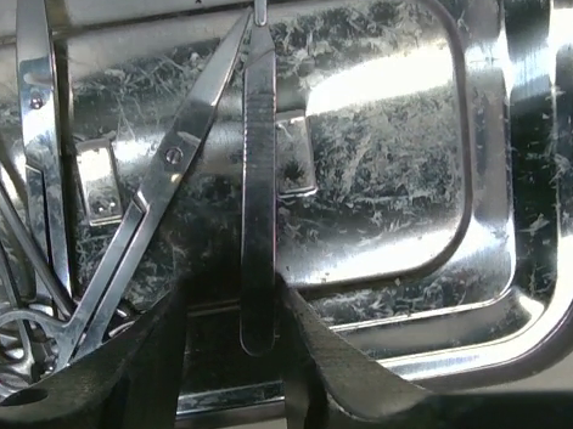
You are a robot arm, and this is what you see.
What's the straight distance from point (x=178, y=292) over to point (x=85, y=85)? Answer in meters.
0.067 meters
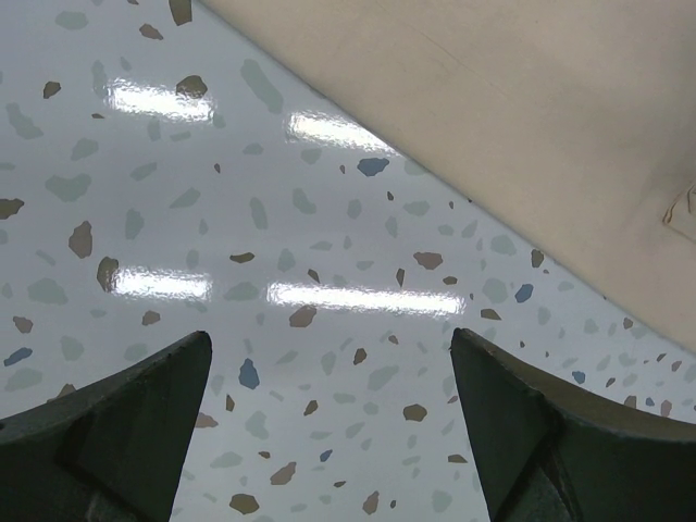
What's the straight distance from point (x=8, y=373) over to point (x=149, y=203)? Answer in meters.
0.128 meters
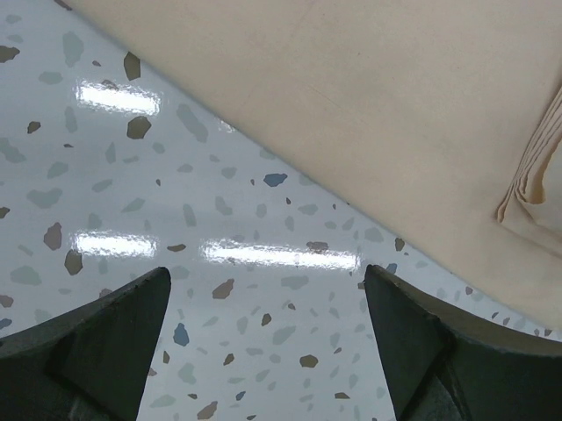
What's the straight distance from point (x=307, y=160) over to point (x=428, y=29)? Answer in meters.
0.147 meters
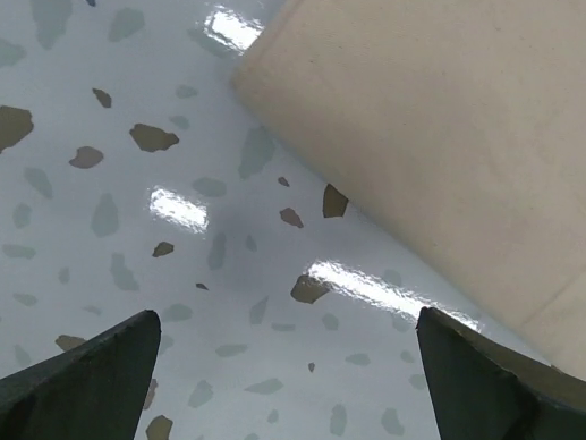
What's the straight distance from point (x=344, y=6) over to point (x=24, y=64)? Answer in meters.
0.124 meters
